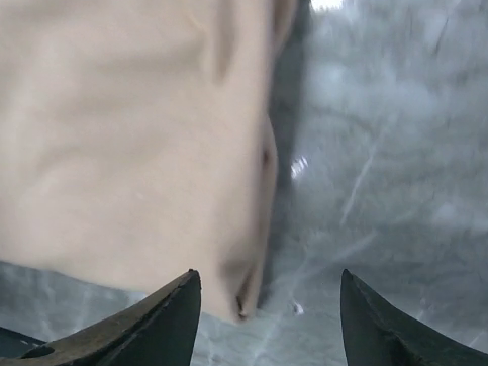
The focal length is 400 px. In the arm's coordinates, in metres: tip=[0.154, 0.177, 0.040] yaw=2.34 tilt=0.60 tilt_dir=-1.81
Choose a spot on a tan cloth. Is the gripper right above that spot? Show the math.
Tan cloth: pixel (114, 157)
Going straight down, the gripper lands at: (296, 249)
Error right in the picture: about -0.083 m
Error up in the picture: about 0.038 m
Picture right, in the arm's axes = (cos(yaw), sin(yaw)) = (cos(2.34), sin(2.34)) = (-0.696, 0.718)
Picture up, in the arm's axes = (-sin(yaw), cos(yaw)) = (-0.718, -0.696)
Move = error right * picture right + error up * picture up = -0.083 * (-0.696, 0.718) + 0.038 * (-0.718, -0.696) = (0.030, -0.086) m
New position = tip + move = (0.154, 0.177) + (0.030, -0.086) = (0.184, 0.091) m
Length of the move = sqrt(0.030^2 + (-0.086)^2) = 0.091 m
Lined up (within 0.02 m)? 0.091 >= 0.02, so no
